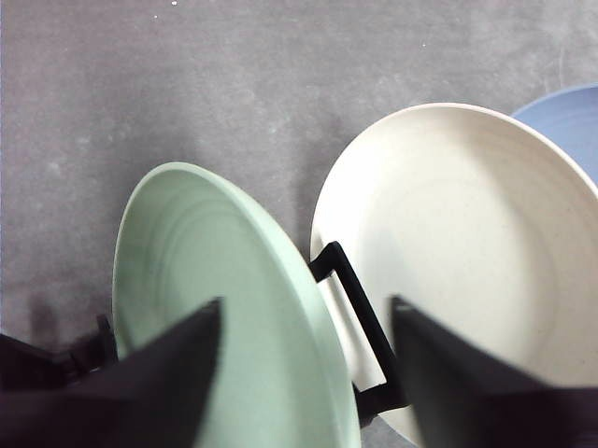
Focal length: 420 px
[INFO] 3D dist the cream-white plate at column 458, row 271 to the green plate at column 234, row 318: 135 mm
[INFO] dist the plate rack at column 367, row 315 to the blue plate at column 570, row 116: 219 mm
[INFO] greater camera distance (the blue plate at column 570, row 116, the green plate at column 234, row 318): the blue plate
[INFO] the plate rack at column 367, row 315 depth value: 268 mm
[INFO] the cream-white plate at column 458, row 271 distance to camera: 250 mm
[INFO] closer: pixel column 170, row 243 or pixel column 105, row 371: pixel column 105, row 371
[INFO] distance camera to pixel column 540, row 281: 207 mm
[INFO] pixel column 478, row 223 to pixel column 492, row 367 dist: 162 mm
